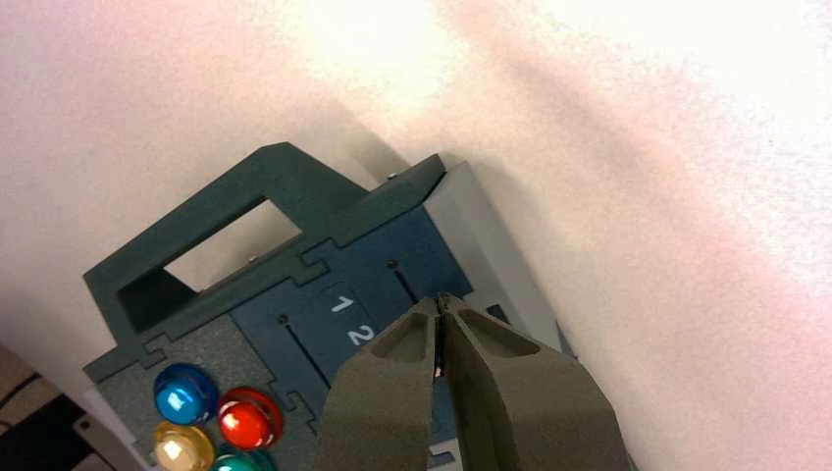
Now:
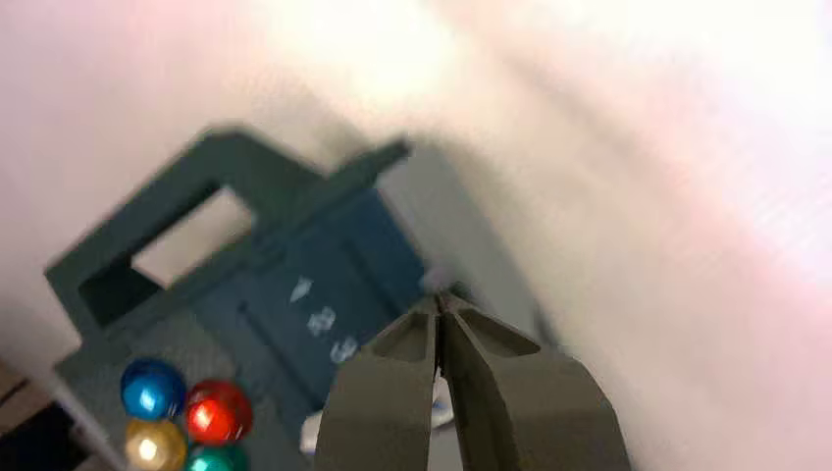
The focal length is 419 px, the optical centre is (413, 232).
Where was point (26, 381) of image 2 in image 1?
[36, 376]
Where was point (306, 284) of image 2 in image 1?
[349, 295]
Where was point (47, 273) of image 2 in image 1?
[86, 277]
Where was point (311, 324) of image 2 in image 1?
[351, 333]
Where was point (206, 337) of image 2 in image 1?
[243, 344]
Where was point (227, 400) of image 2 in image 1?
[260, 408]
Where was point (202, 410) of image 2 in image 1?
[234, 417]
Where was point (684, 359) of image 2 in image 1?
[698, 375]
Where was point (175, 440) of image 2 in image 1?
[203, 445]
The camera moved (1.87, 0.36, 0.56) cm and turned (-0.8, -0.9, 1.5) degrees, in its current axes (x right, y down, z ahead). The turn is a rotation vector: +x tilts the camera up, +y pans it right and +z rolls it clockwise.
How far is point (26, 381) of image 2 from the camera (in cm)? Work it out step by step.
Same point in image 1: (36, 376)
Lens distortion: small
Corrected for the turn = (36, 376) rotated by (0.8, 0.9, -1.5) degrees = (53, 377)
Disparity in x = 53 - 26 = 27 px
Pixels from centre = 53 - 413 = -360 px
Depth = (focal length × move right - pixels from centre × move ahead) / disparity = (419 × 1.87 - (-360) × 0.56) / 27 = (783.53 - (-201.6)) / 27 = 985.13 / 27 = 36.5 cm
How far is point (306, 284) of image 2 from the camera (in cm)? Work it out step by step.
Same point in image 1: (349, 295)
Lens distortion: small
Corrected for the turn = (349, 295) rotated by (0.8, 0.9, -1.5) degrees = (357, 290)
Disparity in x = 357 - 306 = 51 px
Pixels from centre = 357 - 413 = -56 px
Depth = (focal length × move right - pixels from centre × move ahead) / disparity = (419 × 1.87 - (-56) × 0.56) / 51 = (783.53 - (-31.36)) / 51 = 814.89 / 51 = 16.0 cm
